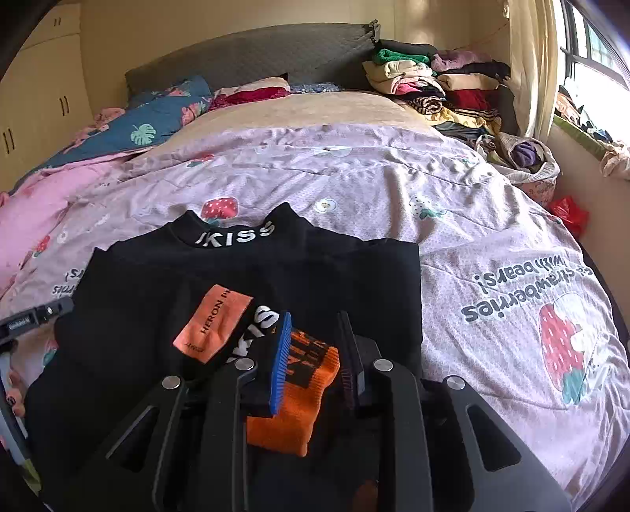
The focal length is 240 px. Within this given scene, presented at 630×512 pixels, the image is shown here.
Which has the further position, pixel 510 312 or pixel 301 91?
pixel 301 91

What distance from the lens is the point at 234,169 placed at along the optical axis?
1.350ft

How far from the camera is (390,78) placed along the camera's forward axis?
3.534 ft

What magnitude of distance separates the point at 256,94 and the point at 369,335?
157.8 centimetres

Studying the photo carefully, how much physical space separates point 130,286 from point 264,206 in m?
0.194

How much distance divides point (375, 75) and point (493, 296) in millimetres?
1652

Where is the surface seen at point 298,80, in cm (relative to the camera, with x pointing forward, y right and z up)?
(141.6, -10.9, 130.2)

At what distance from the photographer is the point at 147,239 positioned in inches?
10.05

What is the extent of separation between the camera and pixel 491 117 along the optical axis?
41.26 inches

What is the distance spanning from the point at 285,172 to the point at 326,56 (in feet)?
5.311

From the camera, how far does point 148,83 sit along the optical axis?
4.094 ft

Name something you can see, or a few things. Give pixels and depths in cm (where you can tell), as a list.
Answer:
- white-lettered collar (236, 236): 25.2 cm
- blue leaf-print pillow (149, 122): 70.9 cm
- orange cuff (303, 390): 13.1 cm
- pink blanket (43, 197)
- lilac strawberry quilt (492, 244): 23.1 cm

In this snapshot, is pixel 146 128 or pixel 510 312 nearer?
pixel 510 312

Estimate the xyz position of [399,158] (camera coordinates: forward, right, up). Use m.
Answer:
(0.413, 0.165, 0.192)

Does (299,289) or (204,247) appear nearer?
(299,289)

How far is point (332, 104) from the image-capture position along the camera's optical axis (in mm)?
945

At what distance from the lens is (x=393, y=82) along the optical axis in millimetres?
1071

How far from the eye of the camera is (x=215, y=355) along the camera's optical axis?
154 mm
